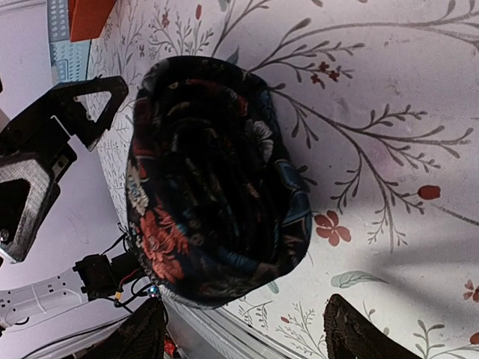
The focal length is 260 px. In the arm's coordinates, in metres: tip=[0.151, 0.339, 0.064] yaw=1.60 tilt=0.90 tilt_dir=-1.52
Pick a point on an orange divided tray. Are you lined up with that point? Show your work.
Orange divided tray: at (88, 15)
Spot straight below the gripper: (317, 255)
Gap right in the image ≈ -0.307 m
Gap up in the image ≈ 0.173 m
Image right, in the arm's axes = (cos(yaw), sin(yaw)) = (cos(1.60), sin(1.60)) = (-0.029, 1.000)
Image up, in the arm's axes = (-sin(yaw), cos(yaw)) = (-1.000, -0.029)
Move = gap right × image right + gap up × image up = -0.307 × (-0.029, 1.000) + 0.173 × (-1.000, -0.029) = (-0.164, -0.312) m
New position = tip + move = (0.151, 0.339) + (-0.164, -0.312) = (-0.013, 0.027) m
Distance to move = √((-0.164)² + (-0.312)²) = 0.352 m
Lined up (within 0.02 m)? 0.352 ≥ 0.02, so no
